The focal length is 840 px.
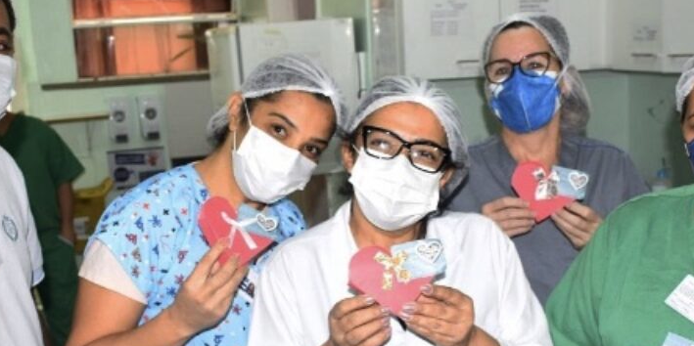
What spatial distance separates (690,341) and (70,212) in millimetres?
4186

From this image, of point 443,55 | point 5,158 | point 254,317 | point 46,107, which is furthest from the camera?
point 46,107

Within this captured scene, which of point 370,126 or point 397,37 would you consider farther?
point 397,37

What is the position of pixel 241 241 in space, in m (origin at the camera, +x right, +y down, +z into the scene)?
(-0.20, 0.13, 1.60)

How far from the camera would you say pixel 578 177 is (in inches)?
81.6

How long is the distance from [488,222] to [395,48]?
2.18 metres

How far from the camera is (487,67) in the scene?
232 cm

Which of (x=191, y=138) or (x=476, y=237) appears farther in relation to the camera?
(x=191, y=138)

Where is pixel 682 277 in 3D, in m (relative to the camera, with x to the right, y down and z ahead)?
(0.61, 0.19, 1.51)

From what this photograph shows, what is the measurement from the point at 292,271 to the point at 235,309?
170mm

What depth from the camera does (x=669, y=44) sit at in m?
3.45

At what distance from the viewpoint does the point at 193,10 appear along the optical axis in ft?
22.4

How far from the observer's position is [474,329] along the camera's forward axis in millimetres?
1470

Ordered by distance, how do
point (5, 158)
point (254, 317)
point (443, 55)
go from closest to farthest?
point (254, 317) < point (5, 158) < point (443, 55)

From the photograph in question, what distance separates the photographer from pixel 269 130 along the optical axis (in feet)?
5.66

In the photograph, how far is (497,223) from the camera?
2011 millimetres

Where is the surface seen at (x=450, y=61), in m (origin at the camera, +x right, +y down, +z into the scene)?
(0.46, -0.49, 3.71)

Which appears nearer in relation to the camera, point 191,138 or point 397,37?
point 397,37

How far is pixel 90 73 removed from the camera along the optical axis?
6.61m

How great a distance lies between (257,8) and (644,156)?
2890 millimetres

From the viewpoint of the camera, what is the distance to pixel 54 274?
464 cm

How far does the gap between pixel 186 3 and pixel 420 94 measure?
5.51 m

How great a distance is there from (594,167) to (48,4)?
5.11 metres
